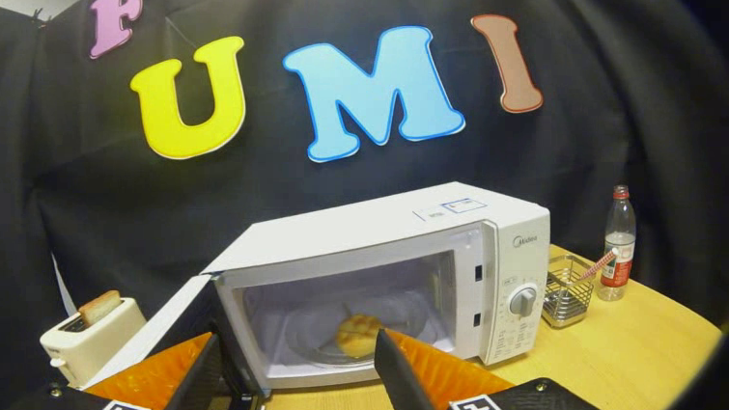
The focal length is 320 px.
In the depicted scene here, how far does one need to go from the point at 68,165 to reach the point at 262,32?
670mm

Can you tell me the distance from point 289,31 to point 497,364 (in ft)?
2.773

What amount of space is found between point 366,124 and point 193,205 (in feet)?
1.466

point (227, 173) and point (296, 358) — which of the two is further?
point (227, 173)

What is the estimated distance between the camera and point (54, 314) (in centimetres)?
50.9

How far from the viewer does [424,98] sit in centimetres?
65.8

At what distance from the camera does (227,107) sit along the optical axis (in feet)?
2.095

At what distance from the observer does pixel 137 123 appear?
2.006 feet

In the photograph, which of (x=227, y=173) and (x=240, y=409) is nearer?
(x=240, y=409)

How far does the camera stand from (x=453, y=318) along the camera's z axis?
14.59 inches

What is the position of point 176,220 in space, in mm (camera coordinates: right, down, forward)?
(-442, 41, 653)

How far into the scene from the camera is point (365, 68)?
646 mm

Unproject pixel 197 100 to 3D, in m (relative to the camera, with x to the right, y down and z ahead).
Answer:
(-0.378, -0.289, 0.630)

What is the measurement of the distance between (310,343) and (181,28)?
888 millimetres

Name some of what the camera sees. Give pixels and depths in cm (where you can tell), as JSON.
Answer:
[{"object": "small wire basket", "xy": [569, 292]}, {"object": "cream toaster", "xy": [92, 337], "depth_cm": 29.8}, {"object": "clear plastic bottle", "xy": [618, 245]}, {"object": "round knob", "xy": [522, 301], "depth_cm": 32.2}]

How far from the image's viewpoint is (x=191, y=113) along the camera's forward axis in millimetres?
632

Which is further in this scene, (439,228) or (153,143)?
(153,143)

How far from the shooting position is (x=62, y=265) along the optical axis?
0.593 metres
